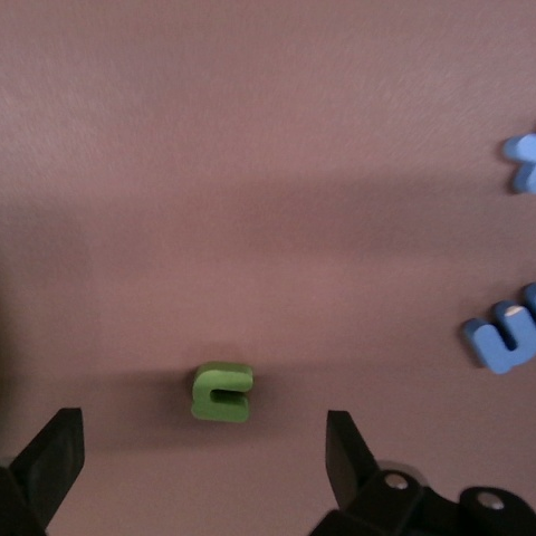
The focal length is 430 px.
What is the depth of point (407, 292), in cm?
17.4
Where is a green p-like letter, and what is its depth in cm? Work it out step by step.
Location: (221, 382)
Edges: (219, 419), (225, 362)
Span in pixels = √((225 − 219)² + (419 − 362)²) = 57 px
Actual span ≈ 2.4 cm
Distance = focal length × actual span ÷ span in pixels = 430 × 2.4 ÷ 57 = 18.1 cm
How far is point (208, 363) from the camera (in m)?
0.180
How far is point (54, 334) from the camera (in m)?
0.177
